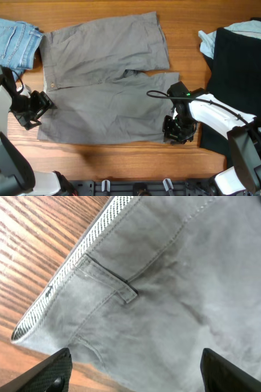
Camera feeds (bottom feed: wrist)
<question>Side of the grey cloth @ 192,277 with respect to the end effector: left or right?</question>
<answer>The grey cloth @ 192,277? right.</answer>
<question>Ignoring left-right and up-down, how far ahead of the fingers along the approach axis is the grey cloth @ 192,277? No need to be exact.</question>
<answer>Approximately 0.08 m.</answer>
